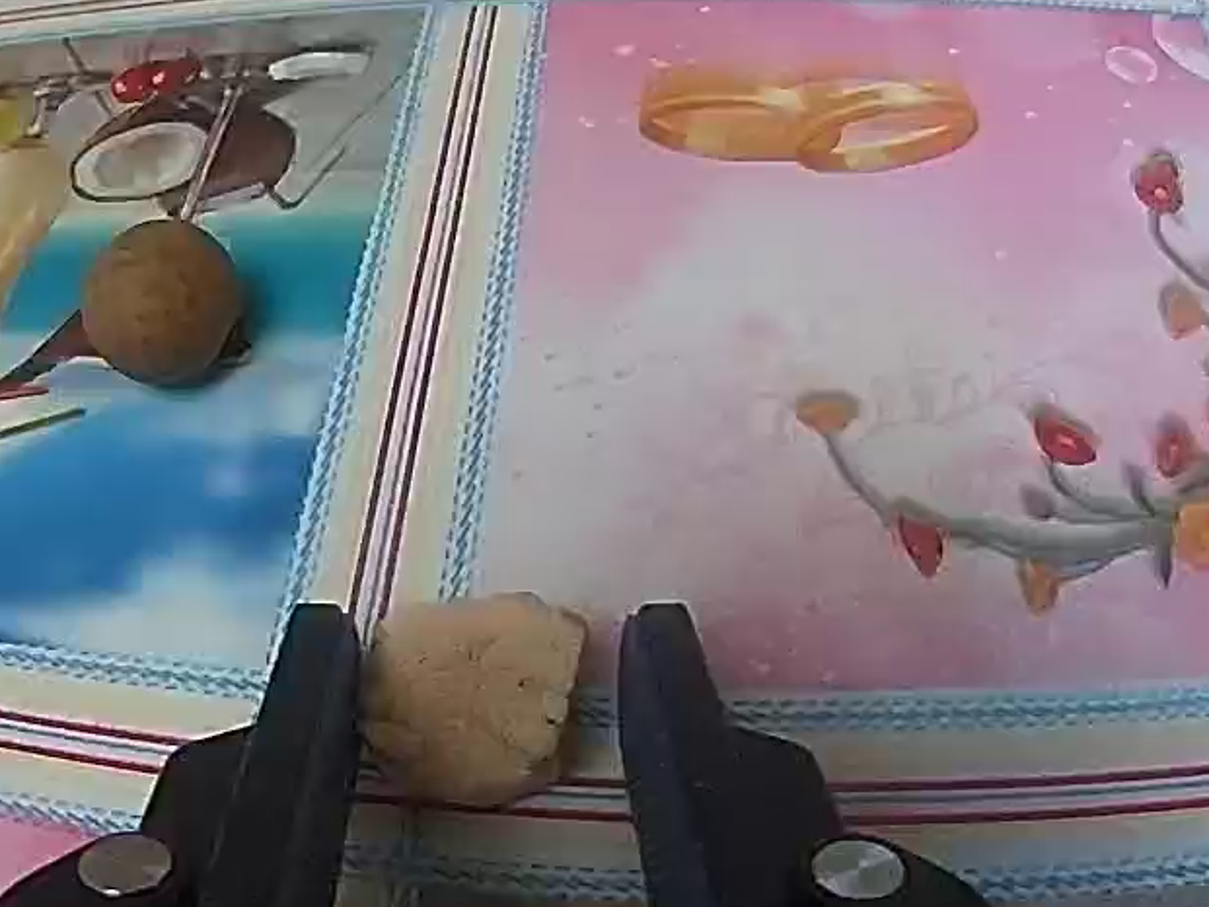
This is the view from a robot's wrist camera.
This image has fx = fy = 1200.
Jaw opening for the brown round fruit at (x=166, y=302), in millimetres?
about 21 millimeters
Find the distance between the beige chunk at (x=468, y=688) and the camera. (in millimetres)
about 123 millimeters
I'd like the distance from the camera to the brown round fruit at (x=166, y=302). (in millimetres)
about 153 millimeters
